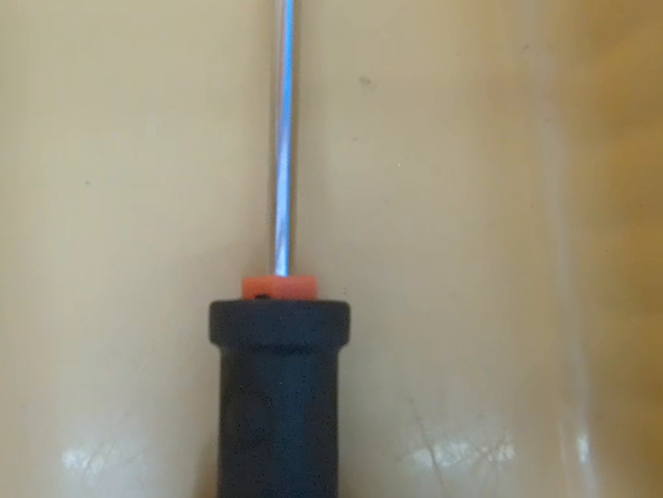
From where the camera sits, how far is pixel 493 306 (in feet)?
0.367

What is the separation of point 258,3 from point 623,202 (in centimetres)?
8.1

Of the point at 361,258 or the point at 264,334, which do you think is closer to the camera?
the point at 264,334

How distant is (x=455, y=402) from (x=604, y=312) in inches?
1.34

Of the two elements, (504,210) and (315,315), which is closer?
(315,315)

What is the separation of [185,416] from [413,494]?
49 mm

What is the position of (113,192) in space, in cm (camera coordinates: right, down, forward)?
(-4.6, -1.1, 10.6)

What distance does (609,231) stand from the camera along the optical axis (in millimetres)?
108

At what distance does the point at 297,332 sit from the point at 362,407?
32 millimetres

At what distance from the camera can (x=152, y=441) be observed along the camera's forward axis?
10.5 centimetres

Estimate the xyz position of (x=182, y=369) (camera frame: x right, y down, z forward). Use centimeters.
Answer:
(-3.1, 2.3, 10.6)

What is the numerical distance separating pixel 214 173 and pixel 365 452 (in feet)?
0.205

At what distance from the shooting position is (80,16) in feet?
0.352

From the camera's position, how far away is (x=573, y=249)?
11.2cm

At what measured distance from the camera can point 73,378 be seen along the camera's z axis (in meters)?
0.104

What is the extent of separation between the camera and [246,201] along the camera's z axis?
0.108 metres

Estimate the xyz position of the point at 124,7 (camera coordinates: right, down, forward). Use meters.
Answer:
(-0.044, -0.048, 0.108)

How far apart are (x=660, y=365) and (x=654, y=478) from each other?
0.82 inches

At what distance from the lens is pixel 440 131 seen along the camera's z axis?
0.112 m

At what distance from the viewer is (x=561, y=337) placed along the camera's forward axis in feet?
0.368
